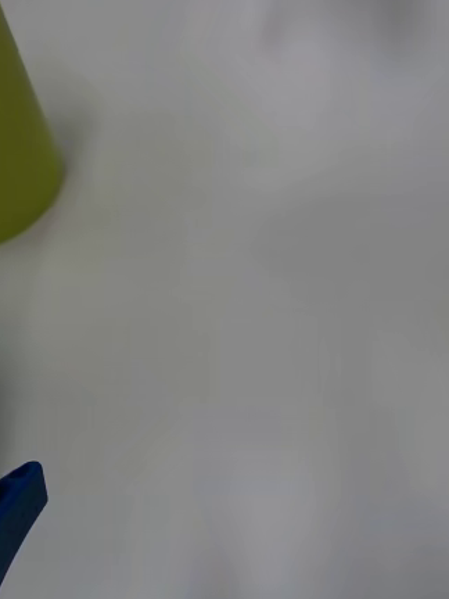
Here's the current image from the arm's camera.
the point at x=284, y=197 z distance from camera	0.487 metres.
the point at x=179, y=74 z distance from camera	0.594 metres.
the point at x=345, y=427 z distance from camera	0.373 metres.
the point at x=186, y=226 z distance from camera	0.485 metres.
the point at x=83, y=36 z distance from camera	0.652 metres.
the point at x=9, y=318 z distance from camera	0.459 metres.
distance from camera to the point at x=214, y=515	0.355 metres.
